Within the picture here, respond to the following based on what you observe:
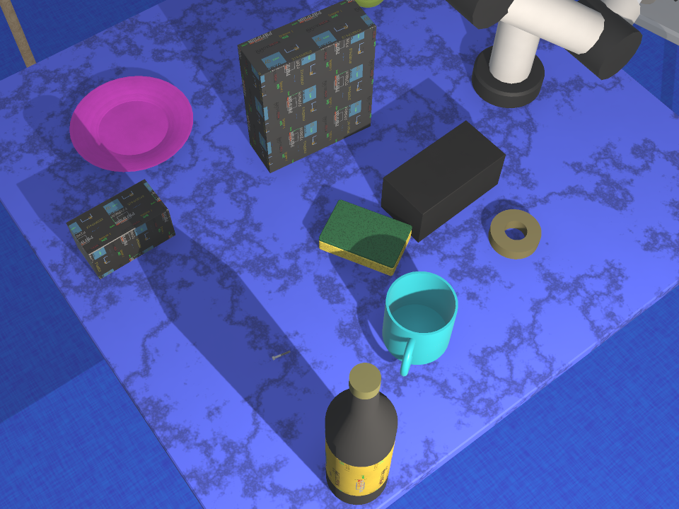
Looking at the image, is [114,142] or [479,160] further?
[114,142]

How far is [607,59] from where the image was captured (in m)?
1.242

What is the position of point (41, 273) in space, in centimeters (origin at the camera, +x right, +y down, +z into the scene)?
(-71.4, 4.7, 210.3)

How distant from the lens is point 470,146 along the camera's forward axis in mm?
1240

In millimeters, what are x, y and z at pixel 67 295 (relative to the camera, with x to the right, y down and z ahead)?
(-370, 56, 1195)

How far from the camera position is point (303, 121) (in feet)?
4.090

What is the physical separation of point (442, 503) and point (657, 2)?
1.189m

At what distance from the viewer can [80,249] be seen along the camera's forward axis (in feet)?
3.943

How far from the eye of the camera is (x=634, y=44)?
4.152 ft

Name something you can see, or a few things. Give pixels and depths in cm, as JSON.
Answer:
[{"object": "mug", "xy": [419, 314], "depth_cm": 118.1}]

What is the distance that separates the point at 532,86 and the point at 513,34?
0.360 feet

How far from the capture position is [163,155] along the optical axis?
1301 mm

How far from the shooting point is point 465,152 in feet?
4.051

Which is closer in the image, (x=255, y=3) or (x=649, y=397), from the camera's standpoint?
(x=255, y=3)

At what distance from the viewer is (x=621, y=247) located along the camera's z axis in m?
1.243

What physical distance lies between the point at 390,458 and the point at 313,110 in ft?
1.698

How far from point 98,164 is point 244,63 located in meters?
0.289

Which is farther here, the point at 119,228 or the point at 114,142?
the point at 114,142
